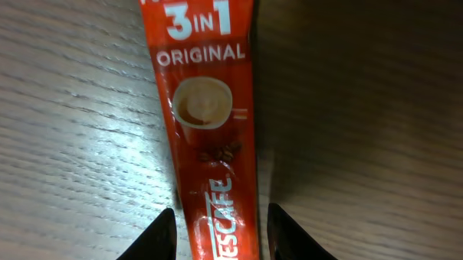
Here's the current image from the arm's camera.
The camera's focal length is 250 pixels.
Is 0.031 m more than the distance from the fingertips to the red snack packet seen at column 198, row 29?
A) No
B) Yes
A

